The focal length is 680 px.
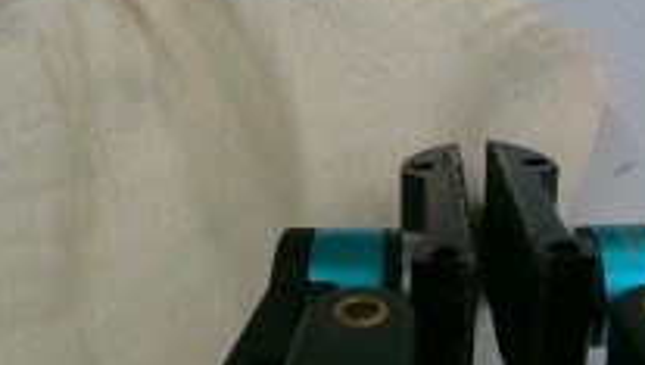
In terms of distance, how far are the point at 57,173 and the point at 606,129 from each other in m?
0.115

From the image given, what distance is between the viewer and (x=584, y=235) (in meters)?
0.080

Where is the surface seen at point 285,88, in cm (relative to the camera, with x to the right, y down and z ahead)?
(-0.7, -1.8, 13.5)

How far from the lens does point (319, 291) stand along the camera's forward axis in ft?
0.276

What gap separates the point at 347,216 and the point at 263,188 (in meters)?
0.018

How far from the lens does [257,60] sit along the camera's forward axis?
0.142 m

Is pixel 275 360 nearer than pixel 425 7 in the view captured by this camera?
Yes

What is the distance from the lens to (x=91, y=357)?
0.399ft

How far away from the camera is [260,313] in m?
0.081

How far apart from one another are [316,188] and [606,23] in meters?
0.084

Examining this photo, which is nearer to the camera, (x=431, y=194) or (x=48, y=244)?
(x=431, y=194)

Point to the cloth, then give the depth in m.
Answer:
(54, 116), 0.151 m

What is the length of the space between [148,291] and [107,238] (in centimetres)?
1.6

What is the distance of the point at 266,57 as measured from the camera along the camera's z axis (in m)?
0.140

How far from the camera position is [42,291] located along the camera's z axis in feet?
0.429

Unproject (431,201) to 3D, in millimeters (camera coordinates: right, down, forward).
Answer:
(15, 2, 89)

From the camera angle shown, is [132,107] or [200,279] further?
[132,107]

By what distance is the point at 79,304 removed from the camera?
0.422 feet
